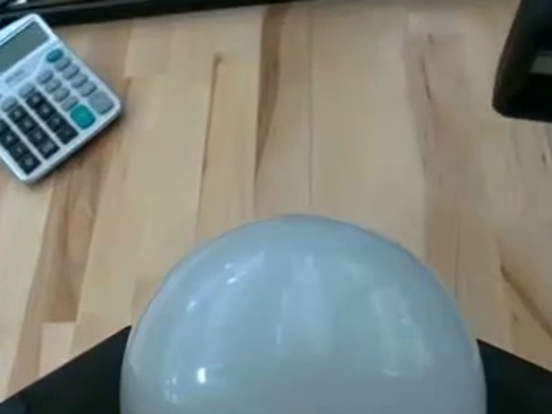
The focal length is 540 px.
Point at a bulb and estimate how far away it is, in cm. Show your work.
Pixel: (305, 390)
Edge pixels: (122, 382), (483, 382)
Span in the image = 483 - 122 = 361 px
True span ≈ 5.6 cm
Depth = focal length · true span / span in the image = 540 · 5.6 / 361 = 8.4 cm
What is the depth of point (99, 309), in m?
0.429
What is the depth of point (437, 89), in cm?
46.4
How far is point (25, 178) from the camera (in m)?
0.486
